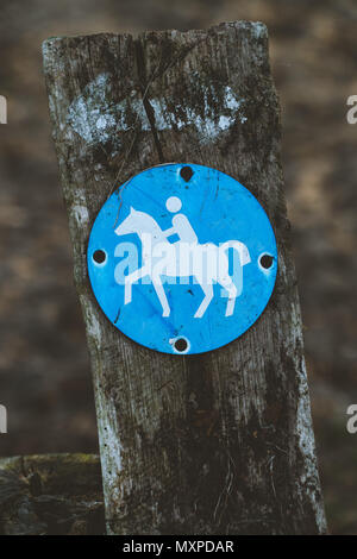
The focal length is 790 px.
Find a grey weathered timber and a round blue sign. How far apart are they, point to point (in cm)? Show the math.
Grey weathered timber: pixel (240, 385), depth: about 38.1 cm
Round blue sign: pixel (182, 258), depth: about 37.7 cm
Gap in the image plane: about 6.7 cm
Depth gap = 38.1 - 37.7 = 0.4 cm
Distance = sqrt(gap in the image plane^2 + depth gap^2) = sqrt(6.7^2 + 0.4^2) = 6.7 cm
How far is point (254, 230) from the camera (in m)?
0.380
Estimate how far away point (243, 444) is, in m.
0.379
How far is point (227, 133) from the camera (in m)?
0.381
